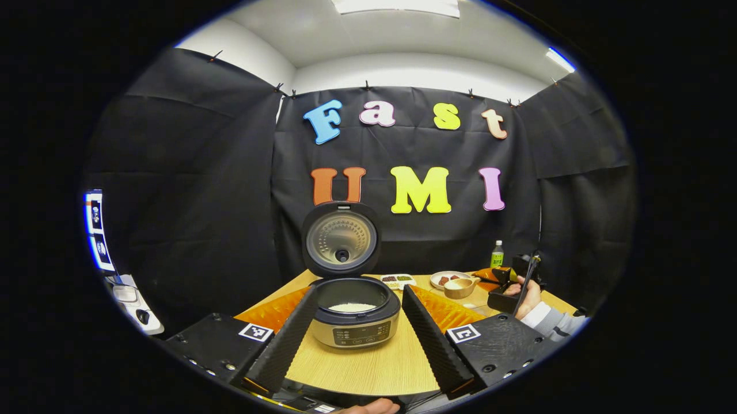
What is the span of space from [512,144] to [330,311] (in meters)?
1.312

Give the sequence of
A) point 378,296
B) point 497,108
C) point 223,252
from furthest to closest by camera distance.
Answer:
point 497,108
point 223,252
point 378,296

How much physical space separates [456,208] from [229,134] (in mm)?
1290

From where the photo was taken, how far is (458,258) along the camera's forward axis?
895 millimetres

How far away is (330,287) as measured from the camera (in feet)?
1.468

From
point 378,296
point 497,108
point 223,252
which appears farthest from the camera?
point 497,108

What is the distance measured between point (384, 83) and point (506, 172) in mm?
1095

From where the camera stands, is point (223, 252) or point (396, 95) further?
point (396, 95)

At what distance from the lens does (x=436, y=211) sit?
3.063 ft

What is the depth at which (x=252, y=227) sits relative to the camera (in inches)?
32.42

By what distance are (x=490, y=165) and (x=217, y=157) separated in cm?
147.2

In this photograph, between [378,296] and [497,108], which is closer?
[378,296]

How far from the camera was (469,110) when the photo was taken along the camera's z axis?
3.000 ft

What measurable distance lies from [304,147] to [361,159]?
36.4cm

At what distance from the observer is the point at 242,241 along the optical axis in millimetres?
761

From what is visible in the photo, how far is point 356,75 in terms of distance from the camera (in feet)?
3.604

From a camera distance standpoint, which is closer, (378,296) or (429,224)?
(378,296)

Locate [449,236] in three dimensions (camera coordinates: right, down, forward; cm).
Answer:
(44.6, 17.6, 91.2)

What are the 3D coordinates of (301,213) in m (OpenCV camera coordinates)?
(-0.357, 0.035, 0.951)

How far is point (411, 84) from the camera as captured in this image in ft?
3.412

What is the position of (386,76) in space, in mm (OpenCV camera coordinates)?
(146, -1161, 1076)

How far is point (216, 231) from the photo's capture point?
0.640 m

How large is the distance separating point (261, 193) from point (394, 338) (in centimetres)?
96.1
